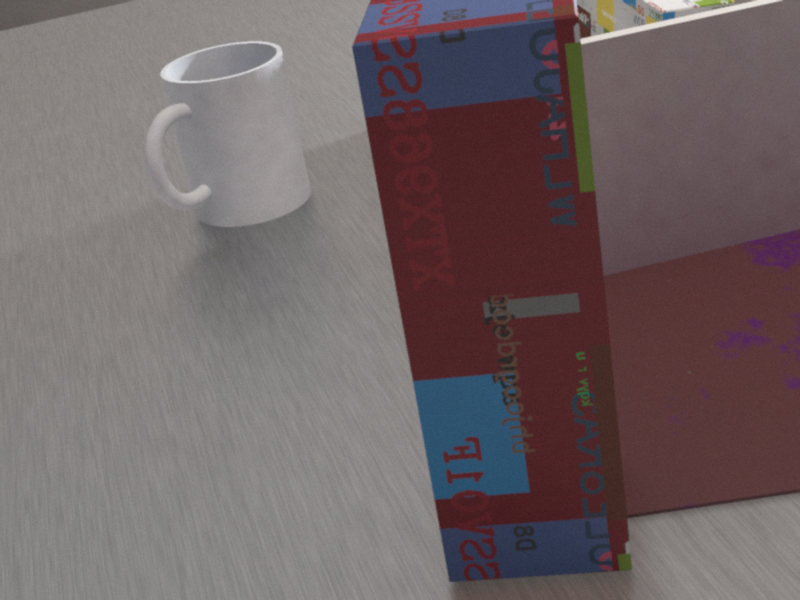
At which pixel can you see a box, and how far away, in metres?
(499, 278), 0.399 metres

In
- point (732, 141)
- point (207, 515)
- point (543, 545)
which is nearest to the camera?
point (543, 545)

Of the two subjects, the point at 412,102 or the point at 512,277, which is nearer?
the point at 412,102

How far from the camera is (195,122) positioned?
75.2 centimetres

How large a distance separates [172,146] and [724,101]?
1.463ft

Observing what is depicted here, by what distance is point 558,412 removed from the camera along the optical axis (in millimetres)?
421

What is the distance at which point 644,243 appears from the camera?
0.642 meters

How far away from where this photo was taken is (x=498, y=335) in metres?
0.409

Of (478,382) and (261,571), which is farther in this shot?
(261,571)

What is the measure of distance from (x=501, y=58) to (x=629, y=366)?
0.235 meters

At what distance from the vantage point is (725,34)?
602 mm

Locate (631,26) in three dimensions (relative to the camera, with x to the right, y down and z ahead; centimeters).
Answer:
(12.8, -15.1, 71.4)

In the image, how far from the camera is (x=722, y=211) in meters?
0.643

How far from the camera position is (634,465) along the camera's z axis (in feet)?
1.650

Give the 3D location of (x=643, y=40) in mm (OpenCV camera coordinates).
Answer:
(112, -120, 596)

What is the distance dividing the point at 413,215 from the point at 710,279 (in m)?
0.276

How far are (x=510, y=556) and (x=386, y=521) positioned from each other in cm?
6.6

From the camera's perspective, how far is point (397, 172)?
385mm
